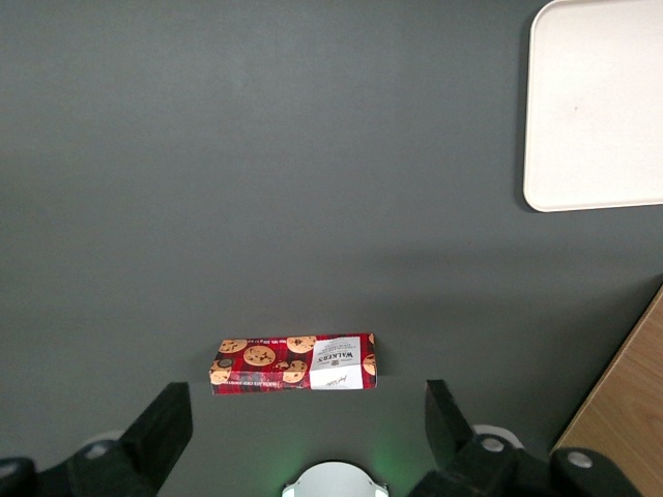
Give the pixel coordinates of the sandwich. I can't see the sandwich here.
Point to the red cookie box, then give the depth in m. 295,361, 0.59 metres
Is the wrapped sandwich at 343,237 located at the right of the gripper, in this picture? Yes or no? I can't answer that: there isn't a wrapped sandwich in the photo.
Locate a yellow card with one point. There isn't a yellow card in this view.
